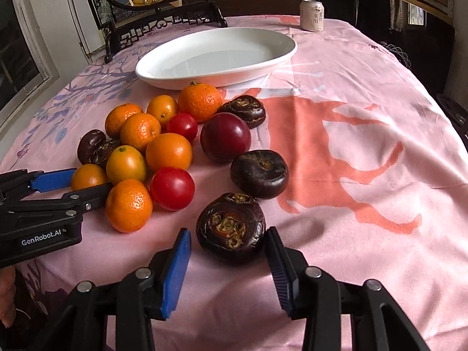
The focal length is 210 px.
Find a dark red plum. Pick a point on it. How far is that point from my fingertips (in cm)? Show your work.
Where the fingertips would meet: pixel (231, 238), depth ≈ 12.9 cm
Dark red plum: pixel (225, 137), depth ≈ 15.1 cm
Forward = object depth − fingertip depth = 15.1 − 12.9 = 2.2 cm
Right of the fingertips ≈ -0.4 cm
Down from the fingertips ≈ -6.7 cm
Distance = √(forward² + right² + down²) = √(2.2² + (-0.4)² + (-6.7)²) = 7.1 cm
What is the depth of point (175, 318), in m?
0.096
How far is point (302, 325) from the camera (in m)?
0.082
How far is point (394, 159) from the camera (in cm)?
14.2
